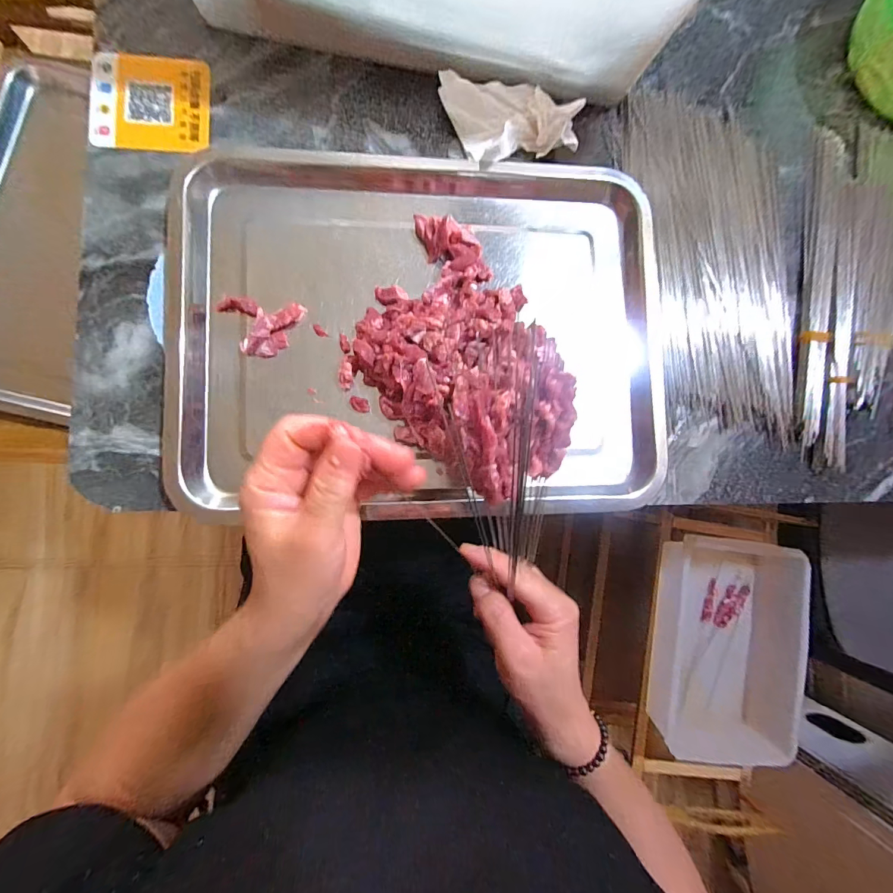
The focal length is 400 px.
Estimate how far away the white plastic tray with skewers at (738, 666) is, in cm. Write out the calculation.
Endpoints: (728, 539), (728, 767)
Actual span ≈ 38.3 cm
Span in the image = 767 - 539 = 228 px
Distance = focal length · actual span / span in the image = 400 · 38.3 / 228 = 67.2 cm
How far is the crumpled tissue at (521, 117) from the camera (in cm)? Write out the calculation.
Endpoints: (438, 78), (585, 104)
Actual span ≈ 12.8 cm
Span in the image = √((585 - 438)² + (104 - 78)²) = 149 px
Distance = focal length · actual span / span in the image = 400 · 12.8 / 149 = 34.4 cm
